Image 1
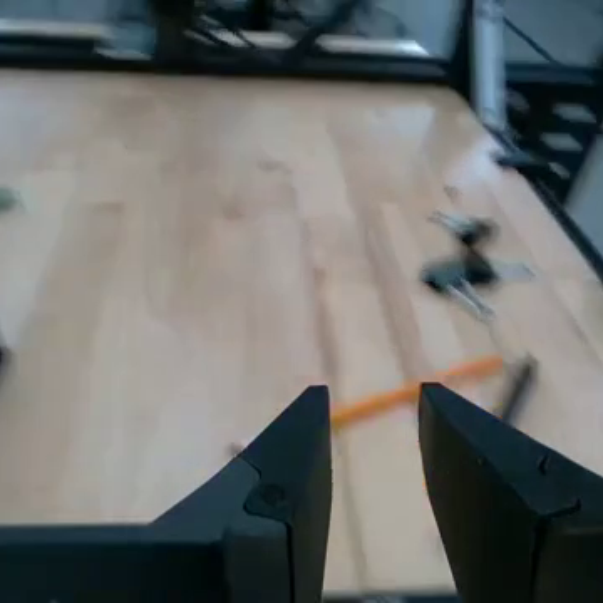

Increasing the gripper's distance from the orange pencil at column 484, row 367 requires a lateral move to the left.
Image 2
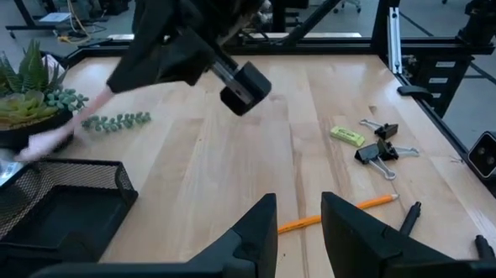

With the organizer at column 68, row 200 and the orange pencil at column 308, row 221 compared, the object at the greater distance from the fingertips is the organizer.
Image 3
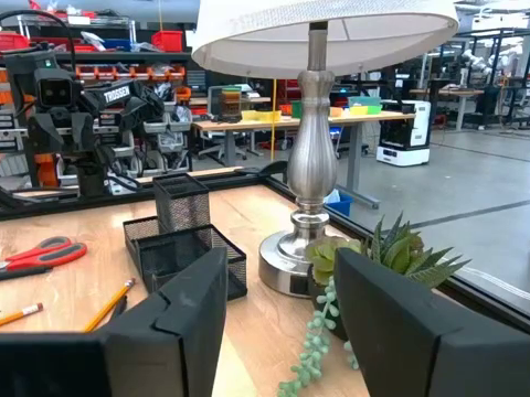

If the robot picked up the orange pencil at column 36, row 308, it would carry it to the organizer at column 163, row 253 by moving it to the right in the frame.
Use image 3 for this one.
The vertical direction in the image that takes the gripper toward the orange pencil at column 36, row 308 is down.
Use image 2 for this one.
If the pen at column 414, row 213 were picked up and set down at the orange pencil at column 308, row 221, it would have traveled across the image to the left.
